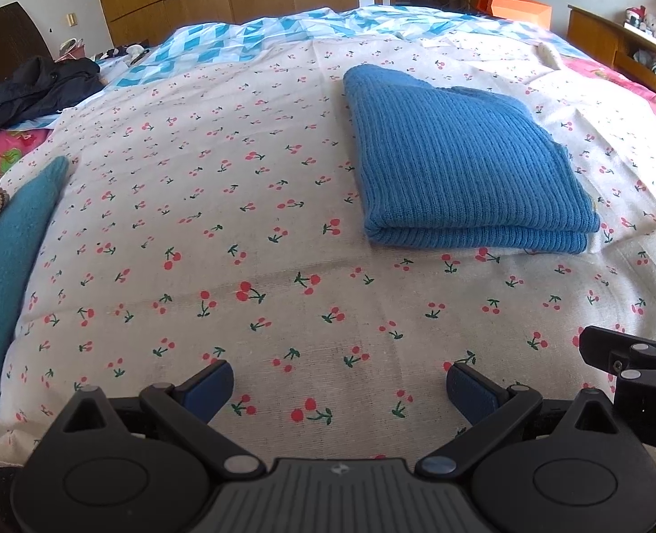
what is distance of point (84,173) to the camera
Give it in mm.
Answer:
322 millimetres
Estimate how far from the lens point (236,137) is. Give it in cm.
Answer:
32.0 centimetres
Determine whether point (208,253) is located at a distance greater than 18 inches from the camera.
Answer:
no
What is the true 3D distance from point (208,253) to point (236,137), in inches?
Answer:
6.4 inches
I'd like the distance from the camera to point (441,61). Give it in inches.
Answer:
15.9 inches
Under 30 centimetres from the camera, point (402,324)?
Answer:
yes
